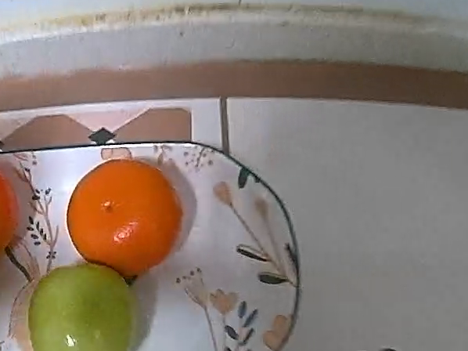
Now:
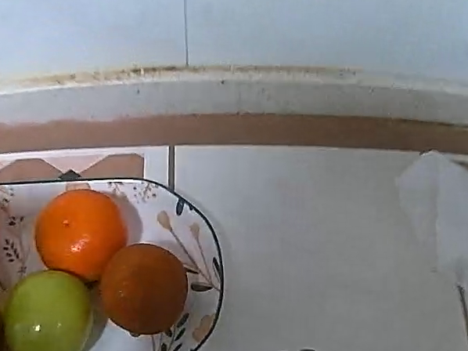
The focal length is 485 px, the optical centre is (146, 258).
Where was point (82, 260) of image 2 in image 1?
[127, 252]
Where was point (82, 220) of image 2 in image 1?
[126, 202]
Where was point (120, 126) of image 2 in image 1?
[159, 74]
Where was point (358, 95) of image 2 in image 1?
[433, 46]
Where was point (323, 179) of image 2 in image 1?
[399, 143]
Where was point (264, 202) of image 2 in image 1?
[335, 169]
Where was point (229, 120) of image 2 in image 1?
[288, 68]
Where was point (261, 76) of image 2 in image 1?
[328, 19]
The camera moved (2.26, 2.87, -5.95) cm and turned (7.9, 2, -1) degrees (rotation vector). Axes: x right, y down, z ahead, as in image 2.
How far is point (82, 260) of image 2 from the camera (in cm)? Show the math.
Match in image 1: (127, 252)
Lens distortion: small
Without the rotation = (127, 252) rotated by (-7.9, -2, 1) degrees = (109, 319)
Shift in y = 319 - 260 = 59 px
Pixels from centre = 319 - 258 = 61 px
Depth = (focal length · move down - pixels from centre · move ahead) / shift = (485 · 2.87 - 61 · (-5.95)) / 59 = (1391.95 - (-362.95)) / 59 = 1754.9 / 59 = 29.7 cm
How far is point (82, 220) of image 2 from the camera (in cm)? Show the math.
Match in image 1: (126, 202)
Lens distortion: small
Without the rotation = (126, 202) rotated by (-7.9, -2, 1) degrees = (110, 269)
Shift in y = 269 - 220 = 49 px
Pixels from centre = 269 - 258 = 11 px
Depth = (focal length · move down - pixels from centre · move ahead) / shift = (485 · 2.87 - 11 · (-5.95)) / 49 = (1391.95 - (-65.45)) / 49 = 1457.4 / 49 = 29.7 cm
